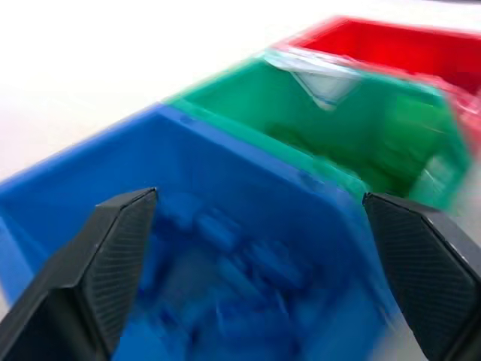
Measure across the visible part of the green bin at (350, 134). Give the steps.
True span ≈ 17.3 cm
Opposite edges: (186, 113), (467, 149)
Span in pixels = √((467 - 186)² + (149 - 113)²) = 283 px
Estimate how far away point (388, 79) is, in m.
0.21
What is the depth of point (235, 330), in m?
0.15
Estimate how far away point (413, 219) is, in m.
0.07
